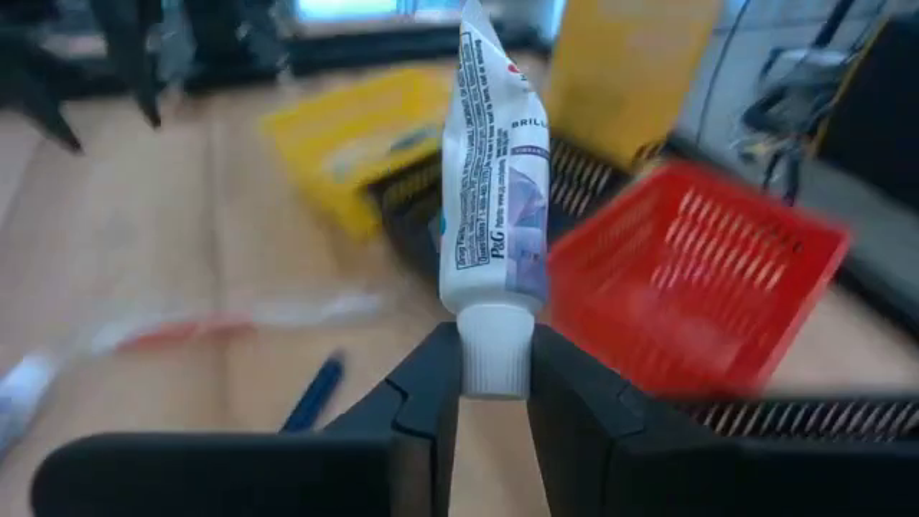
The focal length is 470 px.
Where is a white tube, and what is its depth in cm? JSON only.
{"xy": [496, 131], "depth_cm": 11.0}
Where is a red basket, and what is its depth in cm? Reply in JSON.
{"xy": [691, 273], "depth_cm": 31.5}
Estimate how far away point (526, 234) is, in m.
0.10
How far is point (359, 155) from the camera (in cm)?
38.5
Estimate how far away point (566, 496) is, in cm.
7.6
